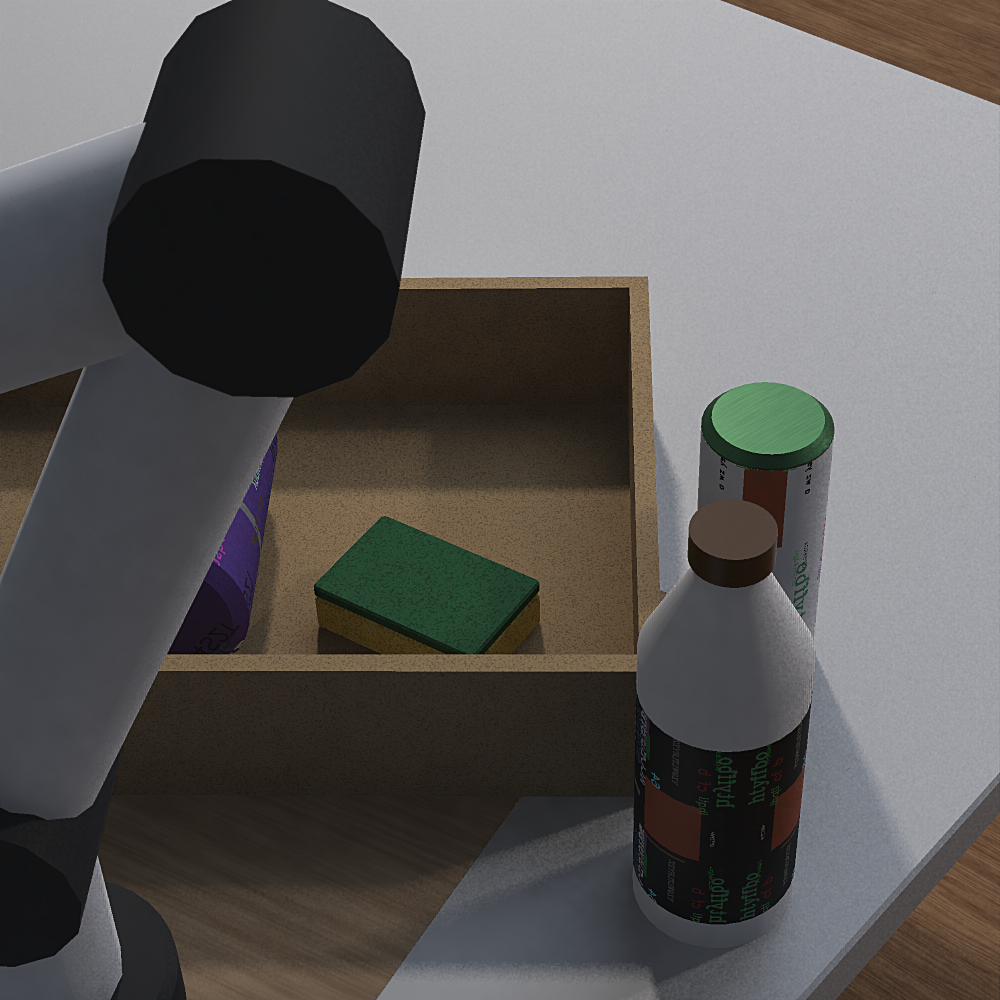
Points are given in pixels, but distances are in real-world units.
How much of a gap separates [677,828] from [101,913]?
0.209m

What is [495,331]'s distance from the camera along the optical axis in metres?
1.033

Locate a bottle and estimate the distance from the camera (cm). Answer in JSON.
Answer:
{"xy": [721, 737], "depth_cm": 73.9}

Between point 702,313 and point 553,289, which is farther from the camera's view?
point 702,313

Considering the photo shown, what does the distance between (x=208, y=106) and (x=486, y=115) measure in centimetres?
77.7

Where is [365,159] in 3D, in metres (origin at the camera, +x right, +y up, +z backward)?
(-0.032, 0.082, -0.513)

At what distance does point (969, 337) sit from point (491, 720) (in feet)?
1.283

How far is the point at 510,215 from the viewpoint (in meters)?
1.193

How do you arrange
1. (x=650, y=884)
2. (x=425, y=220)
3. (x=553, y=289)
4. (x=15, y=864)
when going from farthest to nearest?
1. (x=425, y=220)
2. (x=553, y=289)
3. (x=650, y=884)
4. (x=15, y=864)

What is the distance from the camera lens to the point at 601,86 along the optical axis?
1.293 meters

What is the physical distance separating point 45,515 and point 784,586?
1.209ft

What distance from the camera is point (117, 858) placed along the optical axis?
2.825ft

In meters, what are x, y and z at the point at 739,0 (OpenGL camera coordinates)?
(0.293, 0.610, -2.597)

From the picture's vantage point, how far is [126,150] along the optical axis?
1.736ft

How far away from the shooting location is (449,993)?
0.809 metres

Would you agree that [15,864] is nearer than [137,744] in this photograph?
Yes

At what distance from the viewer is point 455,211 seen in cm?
119.8

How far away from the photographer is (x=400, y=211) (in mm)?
524
